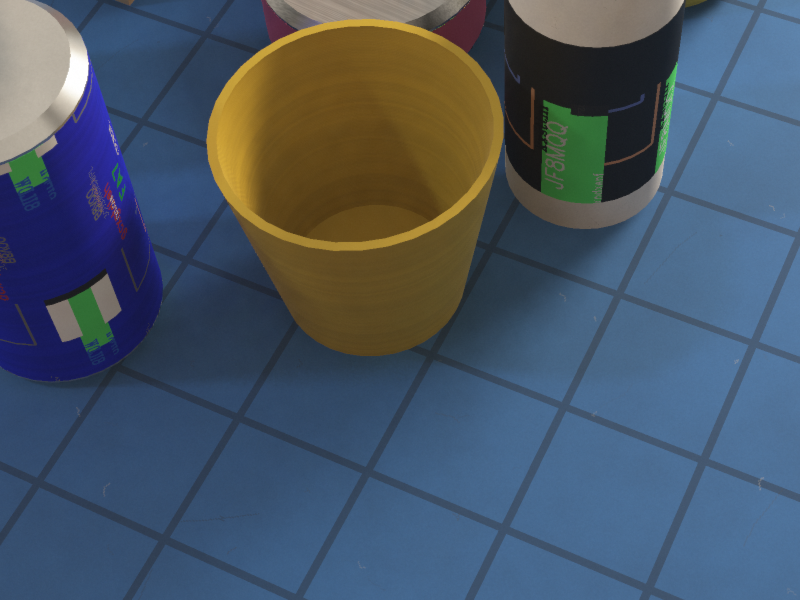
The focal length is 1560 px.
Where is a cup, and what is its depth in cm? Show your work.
Position in the image: (360, 174)
Opposite edges: (297, 32), (455, 310)
Span in the image = sqrt((455 - 297)^2 + (310 - 32)^2) = 320 px
Real span: about 10.5 cm
Distance from the camera = focal length * real span / span in the image = 1560 * 10.5 / 320 = 51.2 cm
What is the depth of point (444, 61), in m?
0.490
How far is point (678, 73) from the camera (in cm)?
58.0
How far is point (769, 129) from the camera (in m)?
0.563
